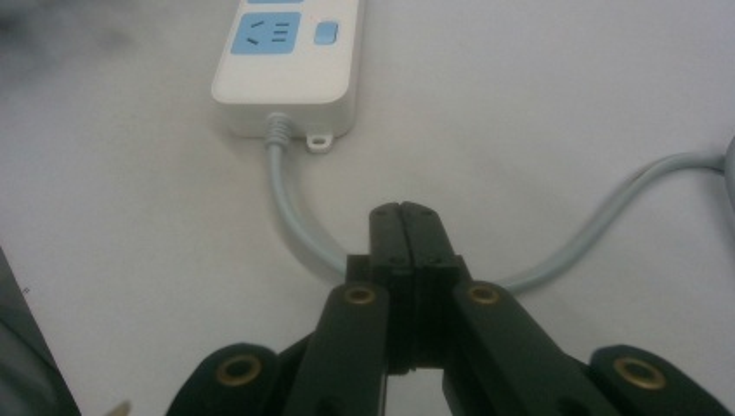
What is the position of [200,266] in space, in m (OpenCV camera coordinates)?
(-0.078, 0.027, 0.175)

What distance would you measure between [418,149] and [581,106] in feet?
0.311

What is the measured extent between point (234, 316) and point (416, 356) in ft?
0.358

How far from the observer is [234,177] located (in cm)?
19.7

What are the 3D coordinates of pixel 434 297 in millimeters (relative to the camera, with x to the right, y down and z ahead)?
(15, 19, 81)

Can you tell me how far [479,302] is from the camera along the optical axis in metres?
0.070

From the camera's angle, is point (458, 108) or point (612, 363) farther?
point (458, 108)

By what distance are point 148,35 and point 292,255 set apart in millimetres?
196

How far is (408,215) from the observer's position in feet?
0.373

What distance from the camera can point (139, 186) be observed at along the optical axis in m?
0.197

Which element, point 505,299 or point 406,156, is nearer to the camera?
point 505,299

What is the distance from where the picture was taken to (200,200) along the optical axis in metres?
0.191

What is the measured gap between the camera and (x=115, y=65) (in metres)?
0.242

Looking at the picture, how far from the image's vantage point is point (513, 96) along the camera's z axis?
8.34 inches

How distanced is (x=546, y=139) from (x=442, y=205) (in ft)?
0.225

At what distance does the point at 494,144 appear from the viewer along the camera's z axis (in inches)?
7.78

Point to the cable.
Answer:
(288,208)

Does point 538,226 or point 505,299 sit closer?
point 505,299
